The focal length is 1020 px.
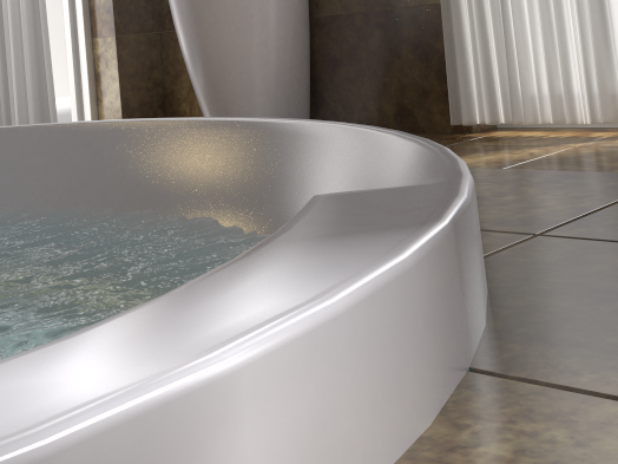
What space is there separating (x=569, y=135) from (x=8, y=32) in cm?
169

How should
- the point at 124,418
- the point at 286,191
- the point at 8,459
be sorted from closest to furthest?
1. the point at 8,459
2. the point at 124,418
3. the point at 286,191

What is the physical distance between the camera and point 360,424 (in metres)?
0.51

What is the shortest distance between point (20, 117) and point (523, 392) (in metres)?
2.77

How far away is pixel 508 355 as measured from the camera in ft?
2.25

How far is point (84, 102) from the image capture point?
3609 millimetres

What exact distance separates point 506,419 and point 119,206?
1.09 meters

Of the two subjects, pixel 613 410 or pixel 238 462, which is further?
pixel 613 410

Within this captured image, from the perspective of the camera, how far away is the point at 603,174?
129 centimetres

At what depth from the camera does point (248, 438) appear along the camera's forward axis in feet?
1.45

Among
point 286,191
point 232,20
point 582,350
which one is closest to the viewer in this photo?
point 582,350

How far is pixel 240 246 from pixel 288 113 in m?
1.79

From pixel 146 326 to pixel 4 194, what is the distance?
1.29 m

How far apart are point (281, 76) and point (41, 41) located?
81cm

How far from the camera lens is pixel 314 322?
482mm

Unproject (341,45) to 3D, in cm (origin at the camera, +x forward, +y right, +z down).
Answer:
(308, 10, -54)

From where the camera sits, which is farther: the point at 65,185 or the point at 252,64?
the point at 252,64

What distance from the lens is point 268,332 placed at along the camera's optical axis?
460 mm

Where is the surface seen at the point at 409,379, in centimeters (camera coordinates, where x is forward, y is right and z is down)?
(57, 5, 7)

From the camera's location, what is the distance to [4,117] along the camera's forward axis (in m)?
3.12

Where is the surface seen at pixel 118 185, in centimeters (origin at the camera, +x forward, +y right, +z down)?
(161, -29, -7)

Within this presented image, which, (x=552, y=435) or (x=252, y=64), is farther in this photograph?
(x=252, y=64)

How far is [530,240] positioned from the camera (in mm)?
982
